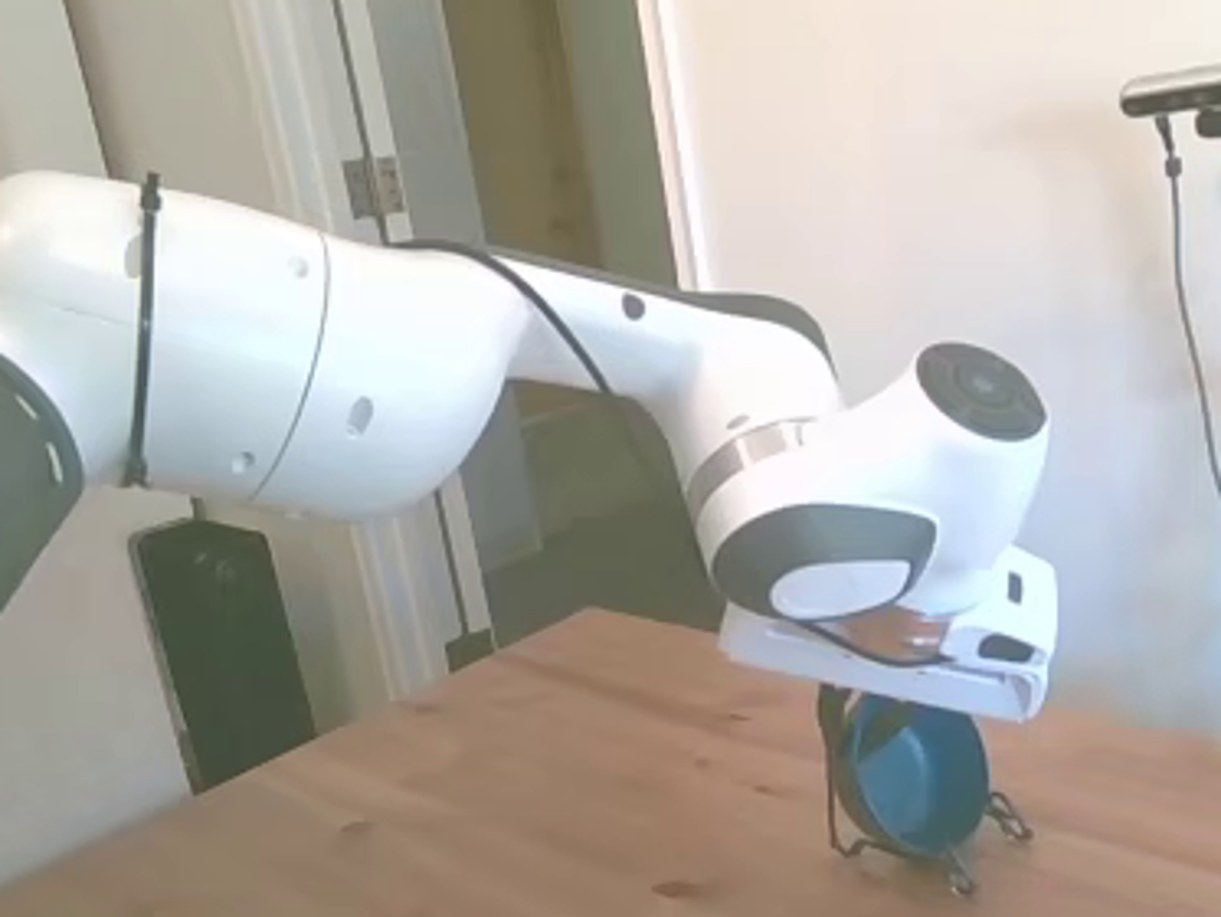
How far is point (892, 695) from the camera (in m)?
0.79
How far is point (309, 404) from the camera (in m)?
0.45
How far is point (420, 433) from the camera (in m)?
0.47
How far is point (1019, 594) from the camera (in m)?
0.72
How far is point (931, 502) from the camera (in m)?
0.61
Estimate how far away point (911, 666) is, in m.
0.76
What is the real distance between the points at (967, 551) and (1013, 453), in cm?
6.3
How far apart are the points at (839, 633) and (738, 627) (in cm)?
6.0
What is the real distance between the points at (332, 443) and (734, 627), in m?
0.35
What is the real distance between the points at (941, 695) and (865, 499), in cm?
22.1
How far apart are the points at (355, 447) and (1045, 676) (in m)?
0.43
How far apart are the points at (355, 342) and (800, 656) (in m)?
0.39
